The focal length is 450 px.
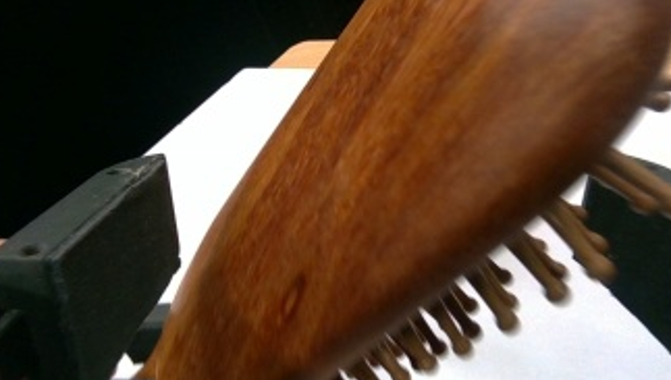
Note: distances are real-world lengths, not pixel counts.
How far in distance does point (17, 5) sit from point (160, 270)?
3.712 feet

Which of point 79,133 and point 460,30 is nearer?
point 460,30

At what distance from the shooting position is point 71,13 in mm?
1019

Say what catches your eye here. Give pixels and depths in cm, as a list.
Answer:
- hairbrush [424,192]: 4.0 cm

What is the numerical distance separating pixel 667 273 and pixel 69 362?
11.3 centimetres

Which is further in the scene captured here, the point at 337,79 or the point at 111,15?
the point at 111,15

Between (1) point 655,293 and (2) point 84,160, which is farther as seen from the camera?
(2) point 84,160

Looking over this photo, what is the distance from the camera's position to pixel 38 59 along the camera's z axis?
1.009 metres

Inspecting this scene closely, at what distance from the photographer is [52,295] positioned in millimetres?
72

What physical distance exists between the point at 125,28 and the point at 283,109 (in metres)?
0.814

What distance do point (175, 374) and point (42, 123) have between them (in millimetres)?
1196

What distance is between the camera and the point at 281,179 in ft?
0.208

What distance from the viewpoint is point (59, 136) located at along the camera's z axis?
3.574 feet

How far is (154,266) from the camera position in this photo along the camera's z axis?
0.331ft

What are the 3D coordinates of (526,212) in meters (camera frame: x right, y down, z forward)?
(0.015, 0.002, 0.036)

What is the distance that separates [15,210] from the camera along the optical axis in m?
1.088

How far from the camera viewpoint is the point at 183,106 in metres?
1.265

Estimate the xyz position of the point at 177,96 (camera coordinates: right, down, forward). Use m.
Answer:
(-0.432, -0.257, 1.242)
